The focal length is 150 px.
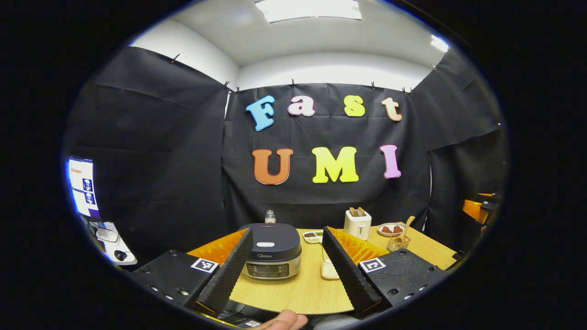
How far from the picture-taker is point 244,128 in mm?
1162

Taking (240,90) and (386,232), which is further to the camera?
(240,90)

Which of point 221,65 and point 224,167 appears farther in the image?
point 221,65

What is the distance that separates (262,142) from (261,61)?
1623 mm

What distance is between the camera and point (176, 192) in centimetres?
75.7

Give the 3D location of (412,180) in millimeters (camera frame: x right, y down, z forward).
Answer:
(875, 122, 797)

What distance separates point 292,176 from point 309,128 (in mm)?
423

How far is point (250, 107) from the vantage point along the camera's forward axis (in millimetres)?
1175

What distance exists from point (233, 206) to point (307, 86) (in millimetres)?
1328

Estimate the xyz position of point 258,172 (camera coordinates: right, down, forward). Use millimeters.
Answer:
(-252, 56, 1084)

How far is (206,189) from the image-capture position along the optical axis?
0.987m

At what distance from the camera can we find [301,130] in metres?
1.071

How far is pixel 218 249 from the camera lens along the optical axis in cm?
8.9

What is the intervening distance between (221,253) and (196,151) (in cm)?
110.5

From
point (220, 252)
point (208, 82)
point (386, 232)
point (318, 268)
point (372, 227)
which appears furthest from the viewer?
point (208, 82)

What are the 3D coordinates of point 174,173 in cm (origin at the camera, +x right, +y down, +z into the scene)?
(-80.1, 5.4, 76.4)

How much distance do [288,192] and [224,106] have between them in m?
1.062

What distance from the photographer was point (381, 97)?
95.7cm

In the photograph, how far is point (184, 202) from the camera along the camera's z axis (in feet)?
2.624

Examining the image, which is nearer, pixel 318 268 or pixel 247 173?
pixel 318 268

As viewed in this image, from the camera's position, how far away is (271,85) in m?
1.221

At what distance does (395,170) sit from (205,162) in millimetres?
1429

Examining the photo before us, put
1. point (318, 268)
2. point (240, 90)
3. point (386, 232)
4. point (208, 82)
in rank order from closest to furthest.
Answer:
point (318, 268) → point (386, 232) → point (208, 82) → point (240, 90)
